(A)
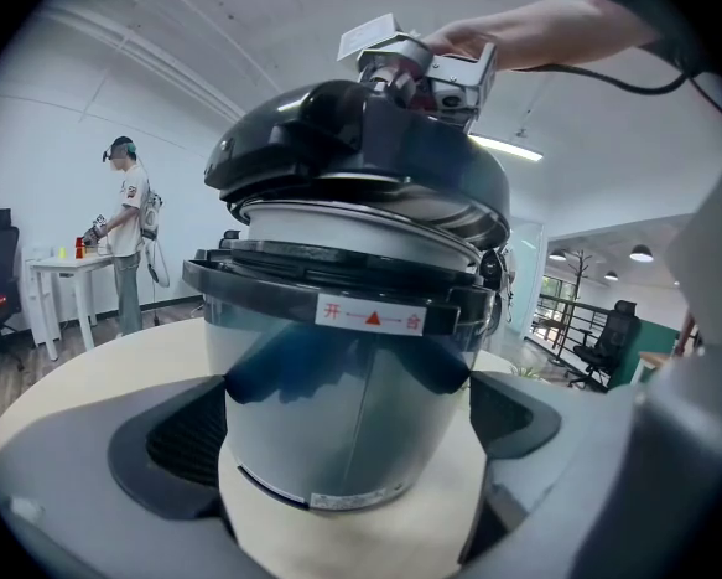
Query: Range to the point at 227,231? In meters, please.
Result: Maybe 2.59 meters.
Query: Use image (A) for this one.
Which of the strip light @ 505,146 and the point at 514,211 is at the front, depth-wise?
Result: the strip light @ 505,146
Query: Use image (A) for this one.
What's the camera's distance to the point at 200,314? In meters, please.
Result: Somewhere near 1.94 meters.
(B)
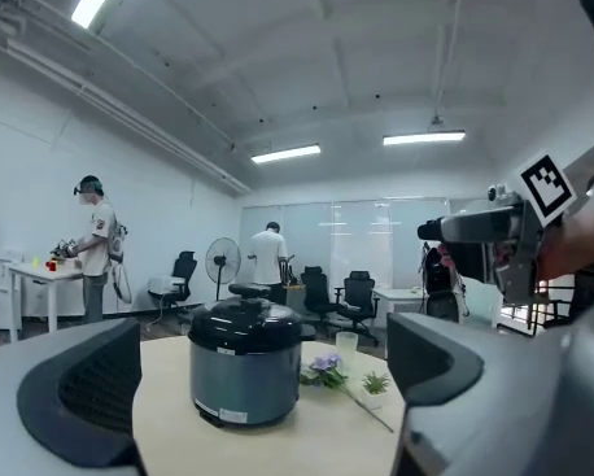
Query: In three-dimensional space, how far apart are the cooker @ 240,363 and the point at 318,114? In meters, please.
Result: roughly 3.78 meters
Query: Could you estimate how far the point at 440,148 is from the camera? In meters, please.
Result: Depth: 3.46 meters.
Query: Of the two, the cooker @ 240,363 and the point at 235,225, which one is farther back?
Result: The point at 235,225 is further.
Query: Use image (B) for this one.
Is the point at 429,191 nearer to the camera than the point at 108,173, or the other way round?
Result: The point at 108,173 sits closer.
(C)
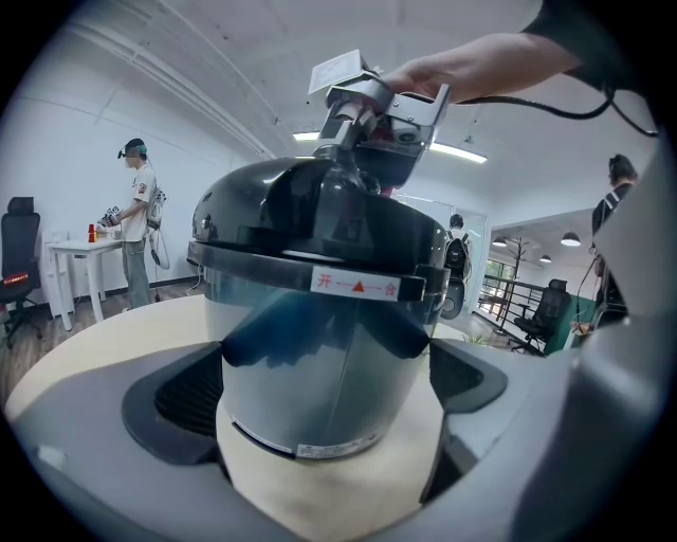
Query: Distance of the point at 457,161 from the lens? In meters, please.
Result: Close to 2.91 meters.
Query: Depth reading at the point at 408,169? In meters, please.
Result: 0.17 meters or so.
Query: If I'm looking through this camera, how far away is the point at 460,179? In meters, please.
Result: Roughly 2.98 meters.
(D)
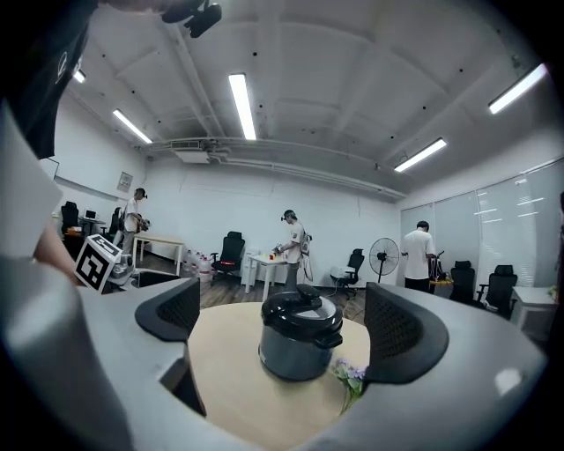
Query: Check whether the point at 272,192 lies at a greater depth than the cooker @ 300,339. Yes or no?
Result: yes
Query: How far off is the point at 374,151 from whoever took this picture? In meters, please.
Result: Somewhere near 3.04 meters.
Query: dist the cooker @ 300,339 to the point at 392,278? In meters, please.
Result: ~4.72 meters
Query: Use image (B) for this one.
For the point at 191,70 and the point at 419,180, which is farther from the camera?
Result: The more distant is the point at 419,180.
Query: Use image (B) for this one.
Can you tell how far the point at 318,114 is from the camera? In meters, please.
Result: 3.15 meters from the camera.
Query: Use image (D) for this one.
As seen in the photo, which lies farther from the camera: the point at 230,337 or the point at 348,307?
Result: My answer is the point at 348,307.
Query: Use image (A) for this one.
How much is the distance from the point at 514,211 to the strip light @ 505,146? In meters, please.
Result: They're about 1.62 meters apart.
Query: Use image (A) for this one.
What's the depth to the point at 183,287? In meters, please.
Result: It's about 2.12 meters away.
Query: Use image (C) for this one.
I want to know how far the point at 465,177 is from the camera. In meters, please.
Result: 2.93 meters or so.
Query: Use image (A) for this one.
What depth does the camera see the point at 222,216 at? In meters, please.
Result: 2.52 meters, roughly.
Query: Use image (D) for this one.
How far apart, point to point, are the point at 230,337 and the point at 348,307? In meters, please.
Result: They're about 2.55 meters apart.
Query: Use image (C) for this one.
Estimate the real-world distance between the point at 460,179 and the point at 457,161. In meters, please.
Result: It comes to 0.48 meters.
